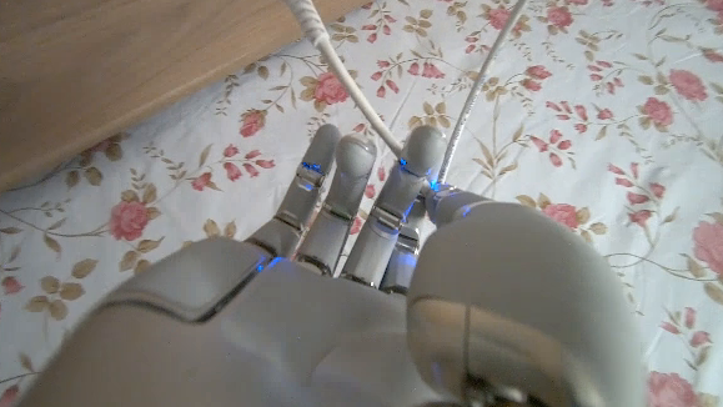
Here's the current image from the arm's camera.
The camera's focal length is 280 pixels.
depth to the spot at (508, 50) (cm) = 47.5
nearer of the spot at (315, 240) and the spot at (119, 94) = spot at (315, 240)
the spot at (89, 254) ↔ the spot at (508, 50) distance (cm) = 64.9
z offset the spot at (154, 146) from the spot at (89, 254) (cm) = 5.5
